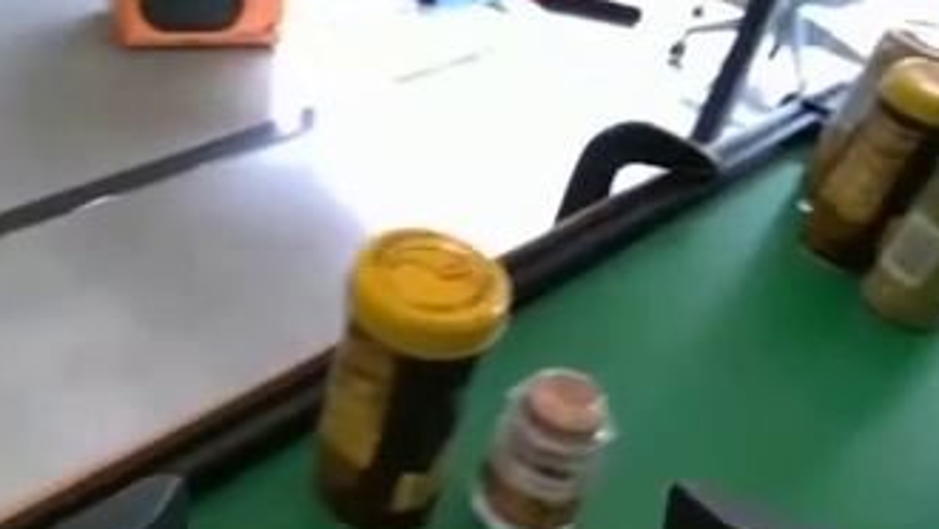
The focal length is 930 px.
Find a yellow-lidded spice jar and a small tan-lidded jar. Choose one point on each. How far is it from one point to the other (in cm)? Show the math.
Yellow-lidded spice jar: pixel (428, 285), depth ≈ 27.5 cm
Small tan-lidded jar: pixel (553, 433), depth ≈ 31.4 cm
Offset across the image ≈ 6.6 cm
Depth offset = 31.4 − 27.5 = 3.9 cm
Straight-line distance = √(offset across the image² + depth offset²) = √(6.6² + 3.9²) = 7.7 cm
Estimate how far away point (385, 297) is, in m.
0.27
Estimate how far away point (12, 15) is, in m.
2.35
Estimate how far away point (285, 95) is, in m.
2.26
